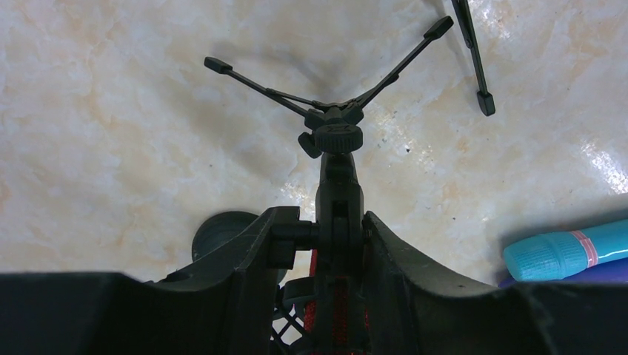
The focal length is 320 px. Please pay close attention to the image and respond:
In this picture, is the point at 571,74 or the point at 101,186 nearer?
the point at 571,74

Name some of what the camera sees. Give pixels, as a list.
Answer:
- tripod legs [326,111]

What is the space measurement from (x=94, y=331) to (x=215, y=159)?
0.303 m

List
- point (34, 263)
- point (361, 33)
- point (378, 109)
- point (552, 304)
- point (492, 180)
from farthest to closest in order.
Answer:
1. point (34, 263)
2. point (492, 180)
3. point (378, 109)
4. point (361, 33)
5. point (552, 304)

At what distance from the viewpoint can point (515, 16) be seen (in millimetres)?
254

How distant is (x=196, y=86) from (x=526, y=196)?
1.105ft

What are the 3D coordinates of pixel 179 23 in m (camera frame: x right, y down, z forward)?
(-0.118, -0.131, 0.268)

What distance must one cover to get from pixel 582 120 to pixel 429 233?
6.80 inches

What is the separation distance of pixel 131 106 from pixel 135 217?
12.5 cm

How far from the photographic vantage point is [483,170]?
310mm

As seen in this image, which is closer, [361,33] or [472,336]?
[472,336]

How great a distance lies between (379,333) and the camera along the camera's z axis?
8.9cm

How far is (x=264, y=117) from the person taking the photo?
11.77 inches

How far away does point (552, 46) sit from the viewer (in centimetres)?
26.2

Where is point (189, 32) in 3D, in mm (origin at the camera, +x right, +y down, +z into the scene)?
(-110, -124, 271)

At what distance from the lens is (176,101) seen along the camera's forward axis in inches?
11.68

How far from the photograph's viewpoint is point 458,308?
4.4 centimetres

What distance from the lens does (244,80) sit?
28.1 cm
